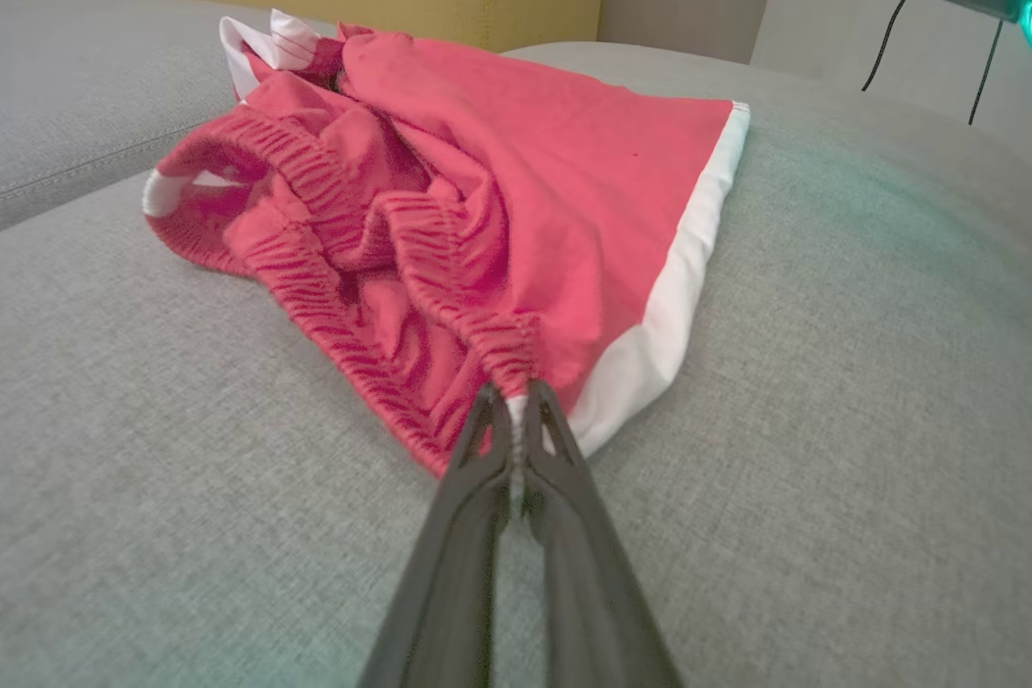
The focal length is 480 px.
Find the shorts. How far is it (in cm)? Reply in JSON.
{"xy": [524, 178], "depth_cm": 13.8}
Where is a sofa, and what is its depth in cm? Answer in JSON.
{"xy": [867, 375], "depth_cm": 15.3}
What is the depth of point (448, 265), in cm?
12.4
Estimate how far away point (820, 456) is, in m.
0.13
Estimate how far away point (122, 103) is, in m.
0.41
